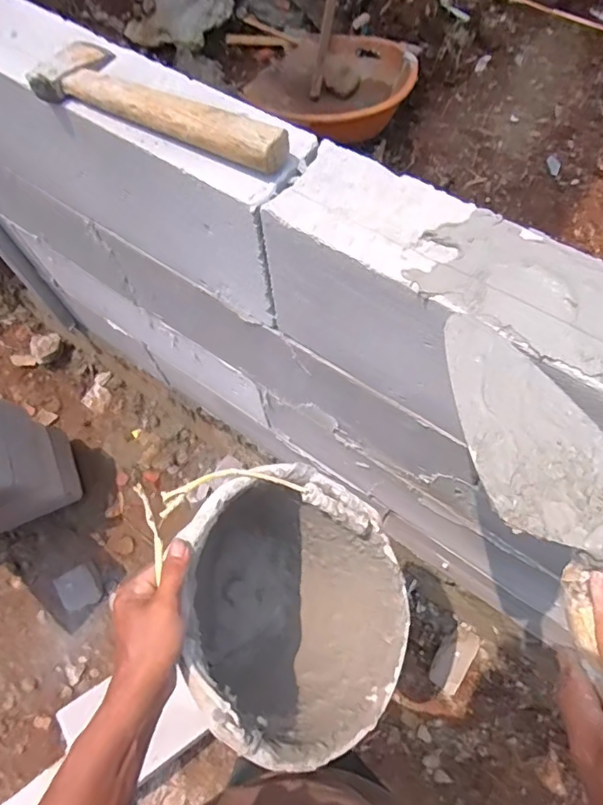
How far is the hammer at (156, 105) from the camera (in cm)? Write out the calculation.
Edges: (28, 72), (289, 158)
True size parallel to the image plane ≈ 25.3 cm
Apparent size = √((289 - 28)² + (158 - 72)²) = 275 px
Focal length ≈ 520 px
Distance from the camera = focal length × true size / apparent size = 520 × 25.3 / 275 = 47.8 cm
